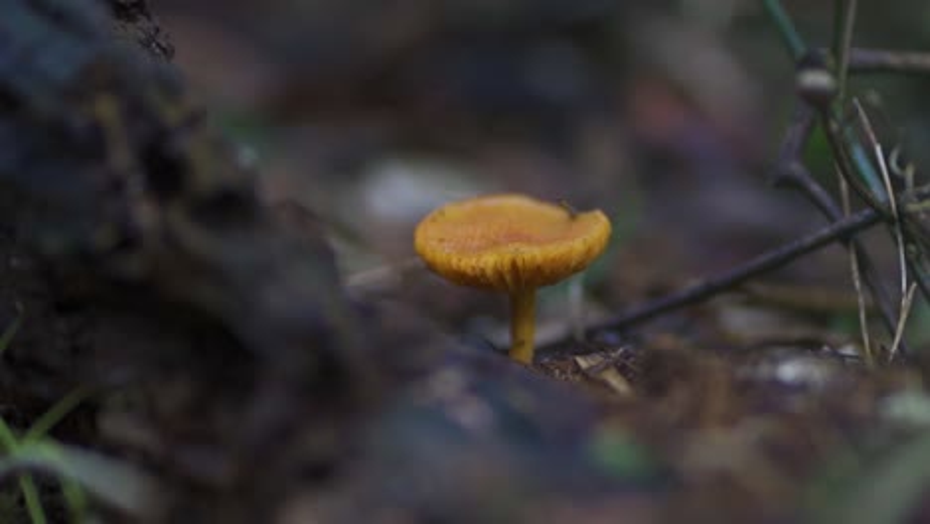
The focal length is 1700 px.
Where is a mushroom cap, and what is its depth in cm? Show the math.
Position in the image: (509, 241)
Edges: (414, 243), (607, 241)
Span in the image = √((607 − 414)² + (243 − 241)²) = 193 px
Real span ≈ 3.4 cm
Distance = focal length × real span ÷ span in the image = 1700 × 3.4 ÷ 193 = 29.9 cm
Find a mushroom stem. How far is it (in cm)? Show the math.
Position in the image: (523, 324)
Edges: (521, 360), (527, 288)
Span in the image = √((527 − 521)² + (360 − 288)²) = 72 px
Real span ≈ 1.3 cm
Distance = focal length × real span ÷ span in the image = 1700 × 1.3 ÷ 72 = 30.7 cm
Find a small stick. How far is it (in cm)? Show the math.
Position in the image: (738, 272)
Edges: (559, 340), (881, 217)
Span in the image = √((881 − 559)² + (340 − 217)²) = 345 px
Real span ≈ 6.5 cm
Distance = focal length × real span ÷ span in the image = 1700 × 6.5 ÷ 345 = 32.0 cm
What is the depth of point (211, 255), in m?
0.235
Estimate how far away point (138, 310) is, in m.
0.244
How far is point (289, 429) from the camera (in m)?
0.231
